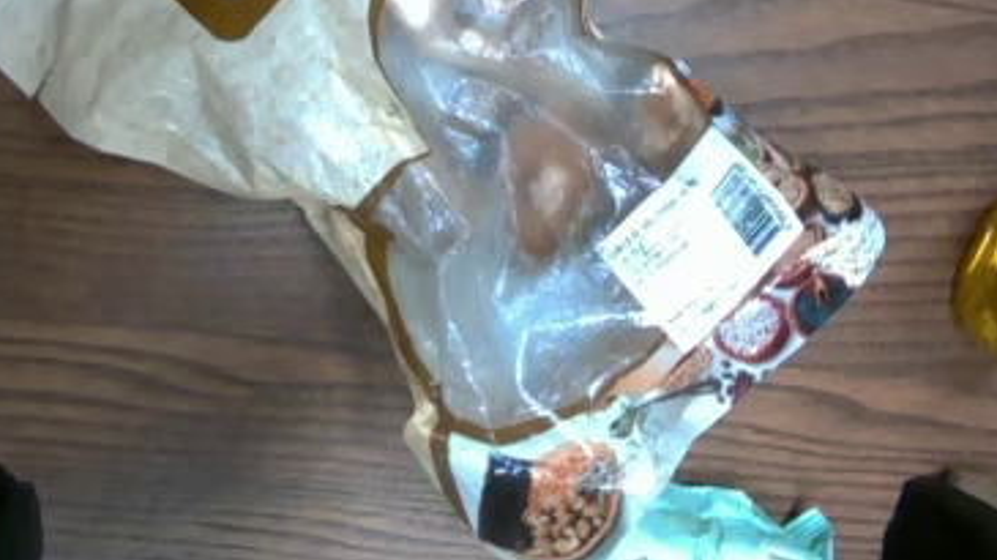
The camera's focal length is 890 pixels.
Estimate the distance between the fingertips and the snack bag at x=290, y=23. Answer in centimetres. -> approx. 13cm
